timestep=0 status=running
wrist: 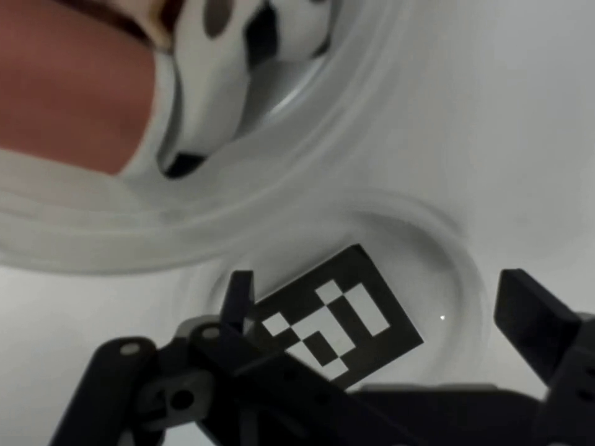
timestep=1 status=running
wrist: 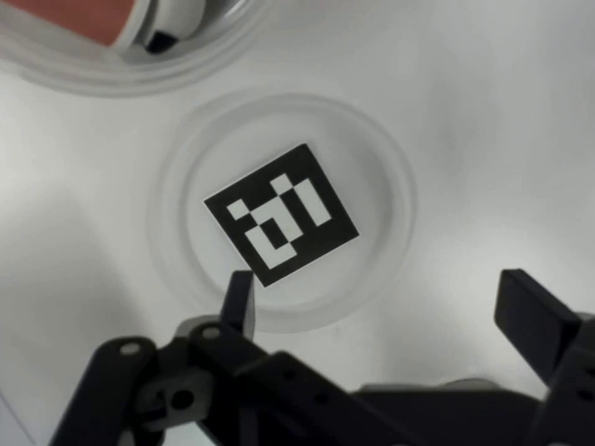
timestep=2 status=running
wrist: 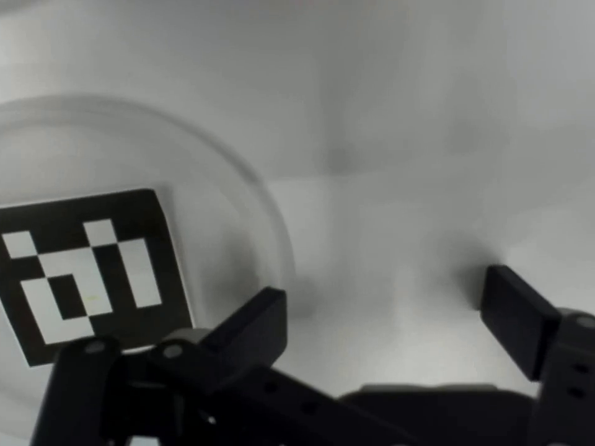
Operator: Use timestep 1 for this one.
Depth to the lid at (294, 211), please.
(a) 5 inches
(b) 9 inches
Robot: b
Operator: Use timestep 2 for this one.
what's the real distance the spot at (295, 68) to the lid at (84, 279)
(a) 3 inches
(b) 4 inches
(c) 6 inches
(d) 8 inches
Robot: b
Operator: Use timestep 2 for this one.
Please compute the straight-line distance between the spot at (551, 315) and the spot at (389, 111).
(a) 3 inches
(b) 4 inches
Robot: a
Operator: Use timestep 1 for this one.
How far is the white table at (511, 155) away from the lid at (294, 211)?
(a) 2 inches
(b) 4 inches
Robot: b
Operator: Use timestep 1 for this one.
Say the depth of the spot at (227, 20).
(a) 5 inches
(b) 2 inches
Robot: a
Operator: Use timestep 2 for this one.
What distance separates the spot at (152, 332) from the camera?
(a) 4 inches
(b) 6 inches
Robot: b
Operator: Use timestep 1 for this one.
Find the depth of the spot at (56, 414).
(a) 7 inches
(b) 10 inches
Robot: b
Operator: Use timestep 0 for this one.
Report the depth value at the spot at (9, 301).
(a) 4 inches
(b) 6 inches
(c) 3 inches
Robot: b
